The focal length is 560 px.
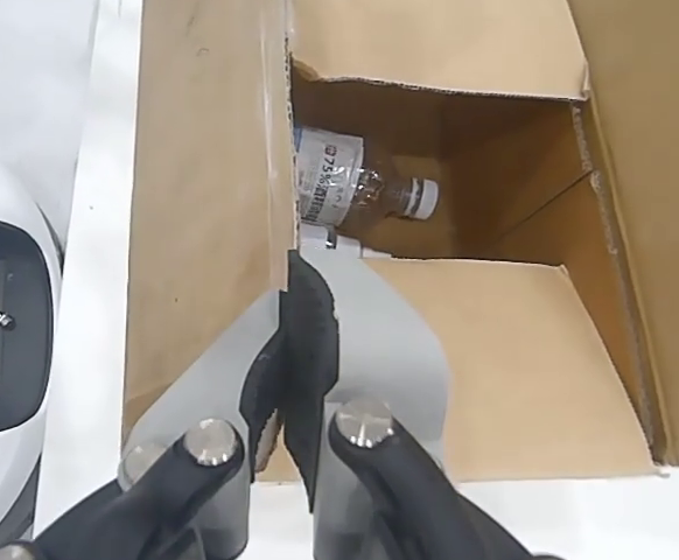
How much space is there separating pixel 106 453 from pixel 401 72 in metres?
0.296

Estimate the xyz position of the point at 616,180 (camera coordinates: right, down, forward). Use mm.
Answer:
(141, -50, 301)

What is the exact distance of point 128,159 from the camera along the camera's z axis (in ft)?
1.386

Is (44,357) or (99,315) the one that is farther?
(44,357)

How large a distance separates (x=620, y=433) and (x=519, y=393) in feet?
0.174

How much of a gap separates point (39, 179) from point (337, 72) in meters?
0.908

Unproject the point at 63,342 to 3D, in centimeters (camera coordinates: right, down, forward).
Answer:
(-19.4, 4.5, 36.9)

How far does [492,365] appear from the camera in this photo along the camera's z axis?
0.276m

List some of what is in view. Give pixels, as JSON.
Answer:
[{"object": "clear plastic bottle", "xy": [373, 190]}]

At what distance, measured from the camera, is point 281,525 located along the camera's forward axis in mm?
367

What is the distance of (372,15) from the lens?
0.301m

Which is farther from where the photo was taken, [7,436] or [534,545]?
[7,436]

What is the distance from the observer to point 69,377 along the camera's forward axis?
0.363m

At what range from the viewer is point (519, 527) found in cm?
39.9

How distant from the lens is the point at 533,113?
0.356m

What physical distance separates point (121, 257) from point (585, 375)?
31.0cm

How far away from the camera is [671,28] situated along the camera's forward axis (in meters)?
0.291

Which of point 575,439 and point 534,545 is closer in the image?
point 575,439
